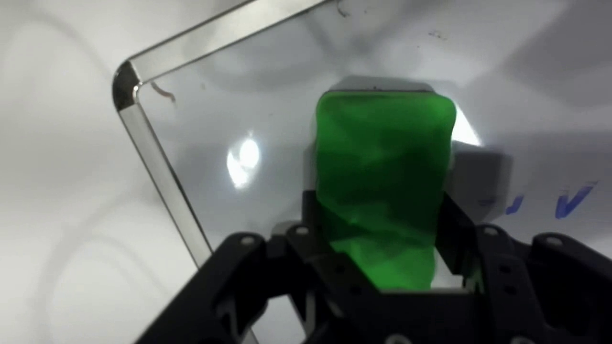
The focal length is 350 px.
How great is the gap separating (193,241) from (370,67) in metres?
0.13

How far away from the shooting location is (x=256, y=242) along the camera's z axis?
0.12 metres

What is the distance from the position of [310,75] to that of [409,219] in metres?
0.08

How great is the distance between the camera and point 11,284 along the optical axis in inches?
8.69

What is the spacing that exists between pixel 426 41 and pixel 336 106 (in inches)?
1.96

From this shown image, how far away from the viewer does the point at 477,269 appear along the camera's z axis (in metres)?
0.10

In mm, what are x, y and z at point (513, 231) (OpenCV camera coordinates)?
(98, 28, 168)

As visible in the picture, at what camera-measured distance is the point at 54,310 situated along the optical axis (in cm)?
22.2

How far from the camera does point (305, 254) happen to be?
0.11 m

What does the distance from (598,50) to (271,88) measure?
13.6 cm

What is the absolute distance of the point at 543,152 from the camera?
0.511 ft

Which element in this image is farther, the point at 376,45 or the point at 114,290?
the point at 114,290

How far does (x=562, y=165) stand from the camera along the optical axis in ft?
0.51

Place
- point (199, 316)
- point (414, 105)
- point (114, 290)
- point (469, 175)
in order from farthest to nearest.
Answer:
point (114, 290) > point (469, 175) > point (414, 105) > point (199, 316)

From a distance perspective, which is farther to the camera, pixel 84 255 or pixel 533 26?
pixel 84 255

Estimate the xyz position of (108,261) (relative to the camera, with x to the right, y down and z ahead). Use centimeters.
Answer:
(-11.6, 5.1, 20.4)

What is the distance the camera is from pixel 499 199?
165 millimetres

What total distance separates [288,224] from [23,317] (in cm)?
19.4

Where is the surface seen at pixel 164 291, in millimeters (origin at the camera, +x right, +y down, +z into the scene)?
(-84, 69, 205)

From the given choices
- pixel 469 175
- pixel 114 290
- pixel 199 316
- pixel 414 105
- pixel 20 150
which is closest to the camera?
pixel 199 316

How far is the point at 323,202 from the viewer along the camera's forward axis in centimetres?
15.1

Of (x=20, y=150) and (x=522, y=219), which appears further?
(x=20, y=150)

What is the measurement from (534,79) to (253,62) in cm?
12.2
